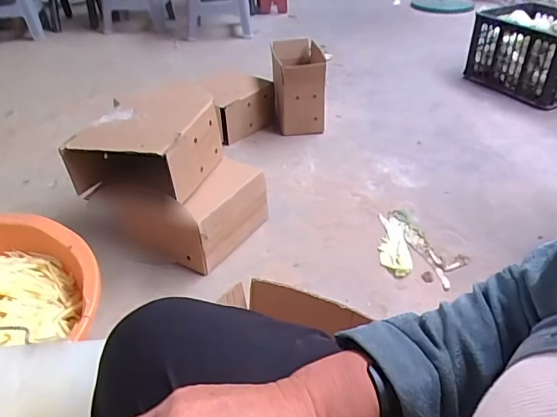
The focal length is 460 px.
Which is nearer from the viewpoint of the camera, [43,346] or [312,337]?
[312,337]

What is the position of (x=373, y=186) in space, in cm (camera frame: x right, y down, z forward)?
(28.5, -6.7, 139.6)

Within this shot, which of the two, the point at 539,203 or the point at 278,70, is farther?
the point at 278,70

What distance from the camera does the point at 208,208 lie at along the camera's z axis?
3.694ft

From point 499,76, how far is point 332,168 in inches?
44.15

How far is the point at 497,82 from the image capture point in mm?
2126

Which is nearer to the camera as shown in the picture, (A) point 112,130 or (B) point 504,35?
(A) point 112,130

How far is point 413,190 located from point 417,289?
42.9 cm

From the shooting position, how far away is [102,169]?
101.3 centimetres

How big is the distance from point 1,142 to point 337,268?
4.607 ft

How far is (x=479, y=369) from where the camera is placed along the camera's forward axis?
299 millimetres

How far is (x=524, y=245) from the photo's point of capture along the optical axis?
1149 millimetres

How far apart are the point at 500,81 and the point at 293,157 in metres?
1.193

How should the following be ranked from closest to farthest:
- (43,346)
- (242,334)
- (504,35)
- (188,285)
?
(242,334) < (43,346) < (188,285) < (504,35)

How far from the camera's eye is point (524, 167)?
1.532 m

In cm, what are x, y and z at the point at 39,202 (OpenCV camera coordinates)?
(-73.8, -1.9, 143.1)

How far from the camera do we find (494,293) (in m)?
0.339

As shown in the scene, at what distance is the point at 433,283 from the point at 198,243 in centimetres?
53.3

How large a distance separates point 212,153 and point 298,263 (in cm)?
33.8

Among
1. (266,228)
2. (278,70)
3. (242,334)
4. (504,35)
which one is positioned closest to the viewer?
(242,334)

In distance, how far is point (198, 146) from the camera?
3.494 ft

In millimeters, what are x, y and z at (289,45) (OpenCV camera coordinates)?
(42, -615, 1747)

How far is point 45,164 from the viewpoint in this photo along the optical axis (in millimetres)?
1545
